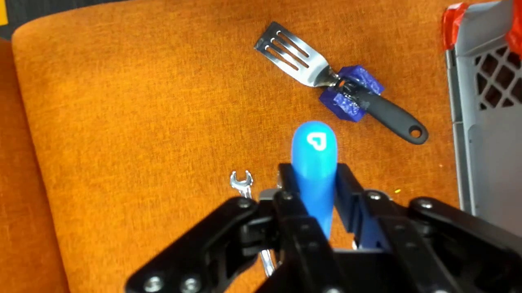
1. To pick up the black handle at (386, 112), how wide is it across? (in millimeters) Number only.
25
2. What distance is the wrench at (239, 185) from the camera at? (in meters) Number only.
0.385
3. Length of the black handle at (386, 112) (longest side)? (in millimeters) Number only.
89
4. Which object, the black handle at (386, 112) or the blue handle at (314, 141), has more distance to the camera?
black handle
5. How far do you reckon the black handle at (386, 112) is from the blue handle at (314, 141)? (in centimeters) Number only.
21.2
